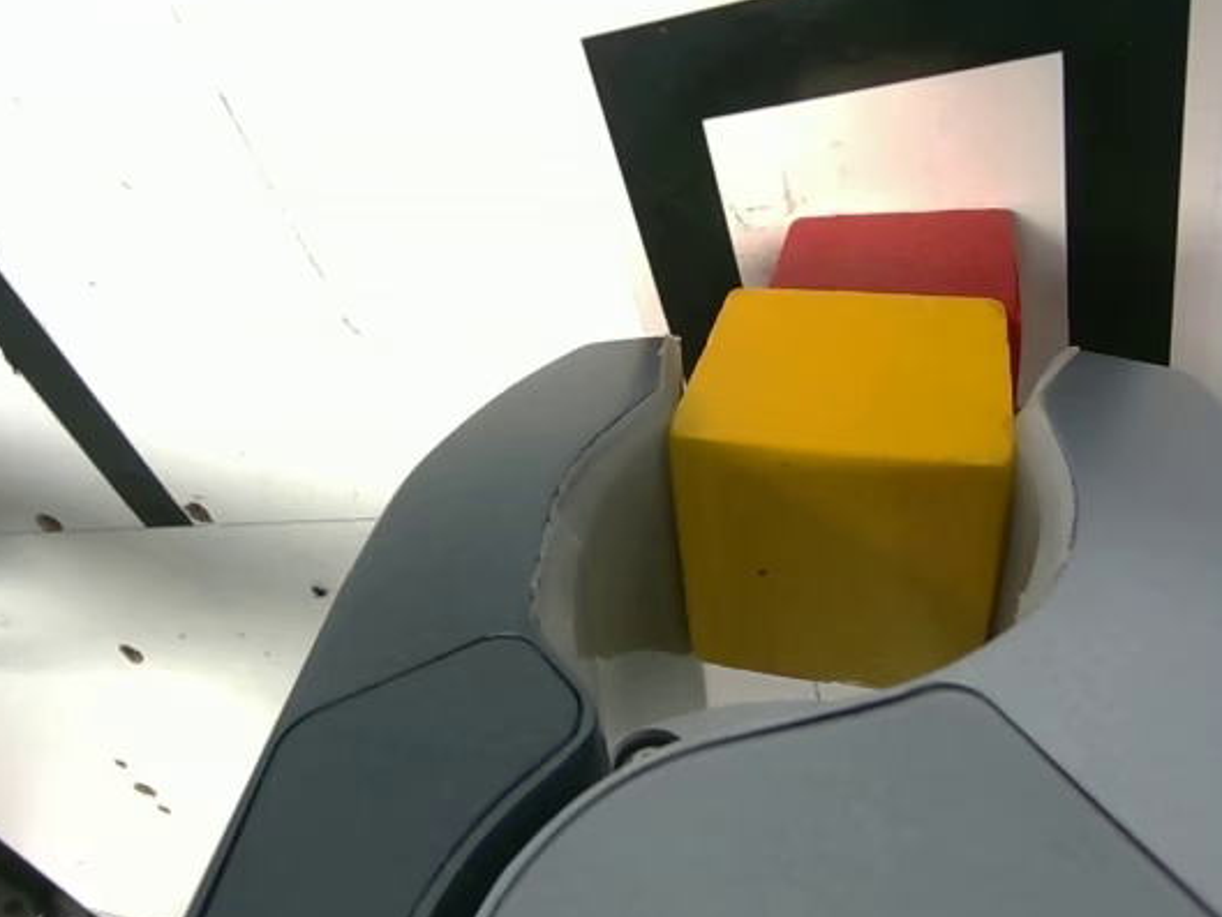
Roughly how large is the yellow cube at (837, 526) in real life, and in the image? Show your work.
Actual size ≈ 5.1 cm
Edge pixels: (831, 680), (848, 295)
Size in pixels = √((848 − 831)² + (680 − 295)²) = 385 px
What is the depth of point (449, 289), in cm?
20.0
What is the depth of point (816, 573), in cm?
11.0
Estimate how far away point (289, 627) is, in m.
0.298
